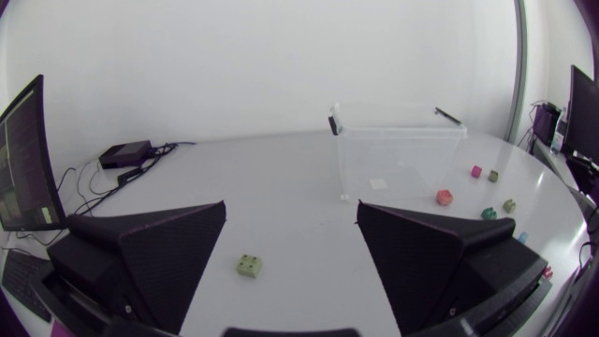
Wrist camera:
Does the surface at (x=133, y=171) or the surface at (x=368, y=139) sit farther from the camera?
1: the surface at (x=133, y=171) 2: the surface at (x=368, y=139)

1

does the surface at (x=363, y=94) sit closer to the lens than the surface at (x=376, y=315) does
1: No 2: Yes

1

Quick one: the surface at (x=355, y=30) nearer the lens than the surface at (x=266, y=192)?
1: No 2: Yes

1

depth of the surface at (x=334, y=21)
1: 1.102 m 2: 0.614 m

2

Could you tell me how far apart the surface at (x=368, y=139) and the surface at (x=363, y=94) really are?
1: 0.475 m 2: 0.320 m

1

